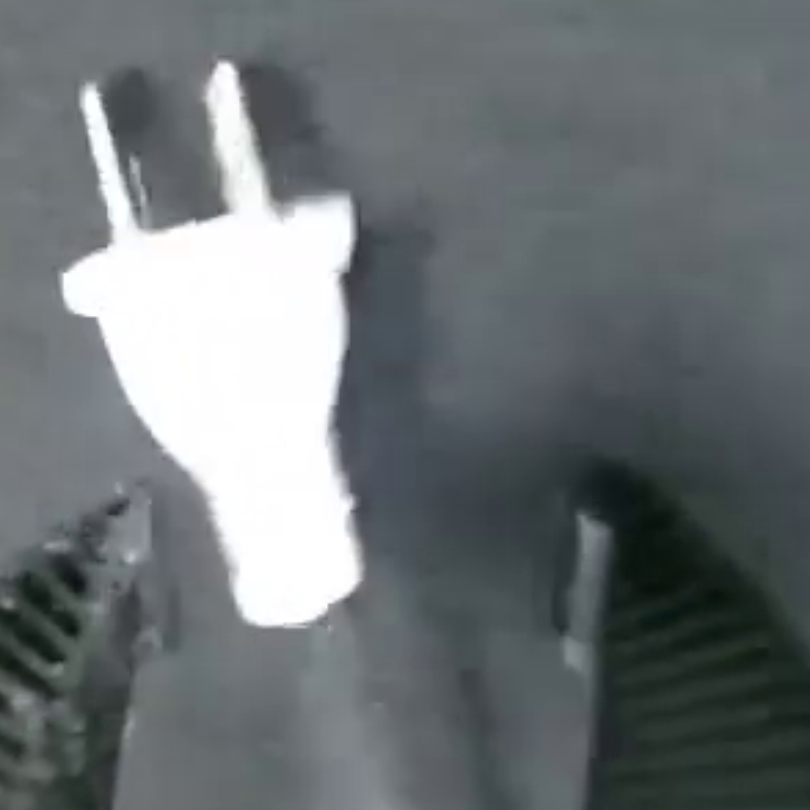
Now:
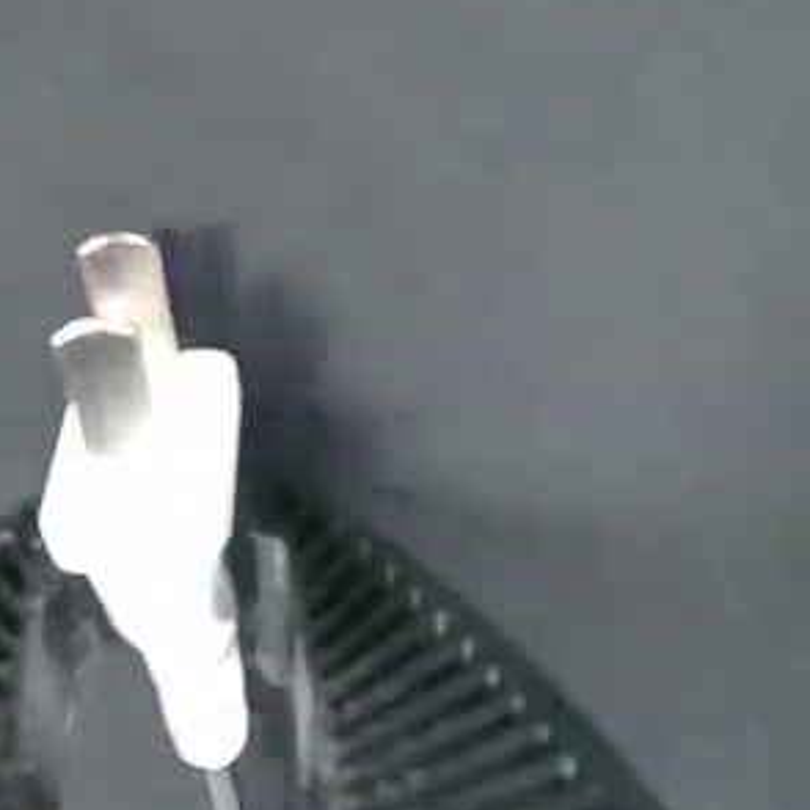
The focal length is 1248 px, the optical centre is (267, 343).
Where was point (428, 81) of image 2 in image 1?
out of view
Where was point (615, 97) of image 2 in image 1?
out of view
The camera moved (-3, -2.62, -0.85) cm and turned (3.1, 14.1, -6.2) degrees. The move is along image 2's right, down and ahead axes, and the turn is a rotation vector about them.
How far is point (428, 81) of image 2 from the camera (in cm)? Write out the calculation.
Match in image 1: out of view, so can't triangulate
Depth: about 10.1 cm
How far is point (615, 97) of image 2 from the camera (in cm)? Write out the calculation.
Match in image 1: out of view, so can't triangulate
Depth: about 10.1 cm
